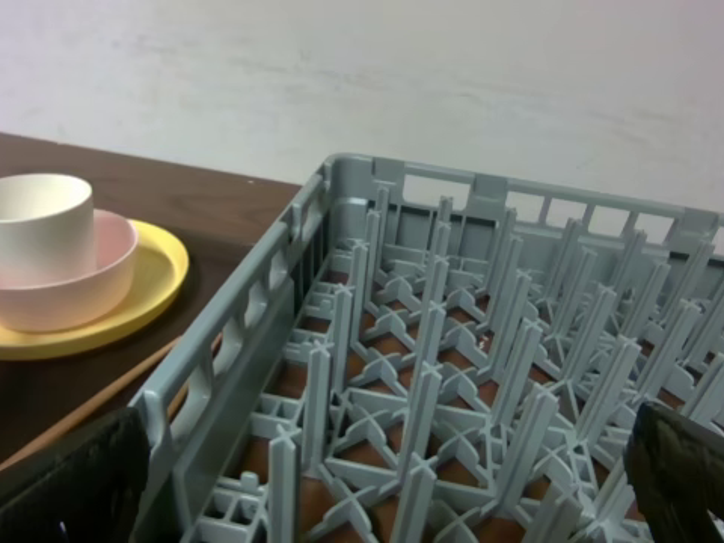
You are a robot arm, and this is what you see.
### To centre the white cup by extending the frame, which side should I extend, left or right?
Left

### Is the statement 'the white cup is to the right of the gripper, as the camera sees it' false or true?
False

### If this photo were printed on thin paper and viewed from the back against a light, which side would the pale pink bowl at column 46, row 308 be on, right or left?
Right

